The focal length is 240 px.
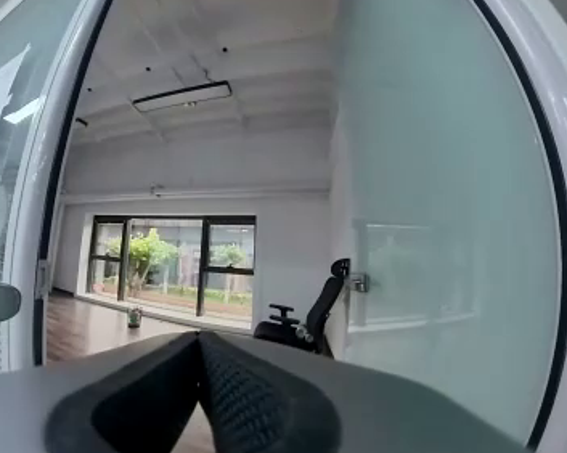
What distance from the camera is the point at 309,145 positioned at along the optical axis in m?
3.713

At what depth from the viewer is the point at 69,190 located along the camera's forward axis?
3968mm

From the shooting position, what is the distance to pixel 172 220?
4.173m

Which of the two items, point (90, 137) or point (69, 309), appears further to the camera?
point (90, 137)

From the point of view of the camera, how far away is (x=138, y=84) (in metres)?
2.617

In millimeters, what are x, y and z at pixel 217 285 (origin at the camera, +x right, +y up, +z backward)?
(-1080, -1019, -3979)

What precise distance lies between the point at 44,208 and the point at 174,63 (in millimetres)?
3120

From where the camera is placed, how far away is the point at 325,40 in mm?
2489

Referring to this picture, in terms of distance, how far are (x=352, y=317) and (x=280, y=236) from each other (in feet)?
8.314

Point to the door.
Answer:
(436,259)

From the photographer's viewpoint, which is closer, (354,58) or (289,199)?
(354,58)

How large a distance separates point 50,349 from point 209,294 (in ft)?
8.650

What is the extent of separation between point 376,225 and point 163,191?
332.0 centimetres

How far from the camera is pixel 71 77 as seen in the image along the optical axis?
0.349 meters

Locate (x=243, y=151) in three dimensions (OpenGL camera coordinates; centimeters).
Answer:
(-60.4, 120.9, -378.5)

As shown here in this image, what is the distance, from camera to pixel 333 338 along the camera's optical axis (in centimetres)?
277.4

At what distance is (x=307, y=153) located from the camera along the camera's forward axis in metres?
3.700

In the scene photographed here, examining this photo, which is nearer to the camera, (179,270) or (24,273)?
(24,273)
